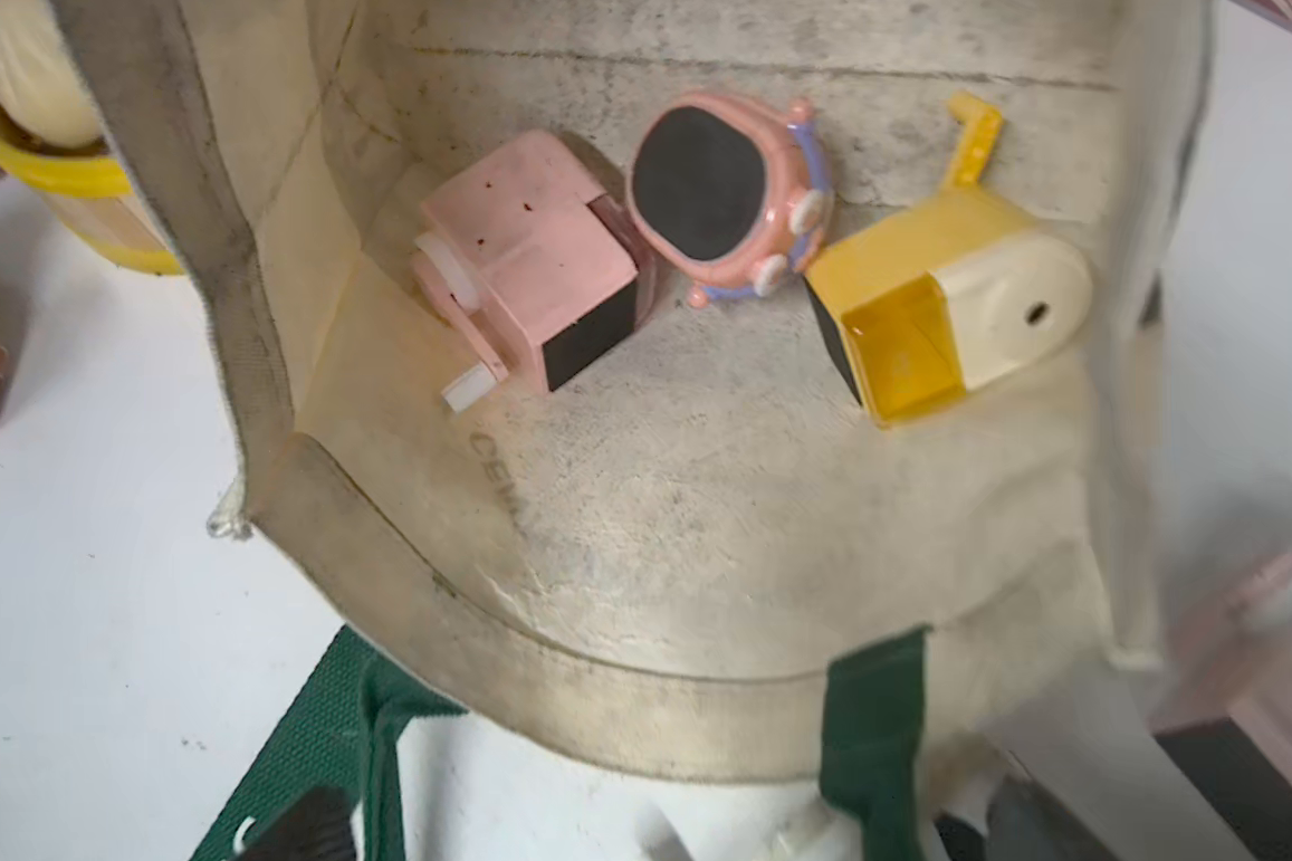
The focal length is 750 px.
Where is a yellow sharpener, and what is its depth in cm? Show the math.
Pixel: (951, 293)
Opposite edges: (821, 331), (1024, 212)
Apparent size = sqrt((1024 - 821)**2 + (331 - 212)**2) = 235 px
Physical size ~ 7.9 cm
Distance = focal length * physical size / apparent size = 750 * 7.9 / 235 = 25.2 cm
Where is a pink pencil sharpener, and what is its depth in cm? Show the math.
Pixel: (535, 269)
Opposite edges: (447, 321), (620, 205)
Apparent size = sqrt((620 - 447)**2 + (321 - 205)**2) = 208 px
Physical size ~ 7.8 cm
Distance = focal length * physical size / apparent size = 750 * 7.8 / 208 = 28.1 cm
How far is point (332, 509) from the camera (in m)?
0.204
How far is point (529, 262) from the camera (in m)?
0.277
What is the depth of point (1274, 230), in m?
0.343
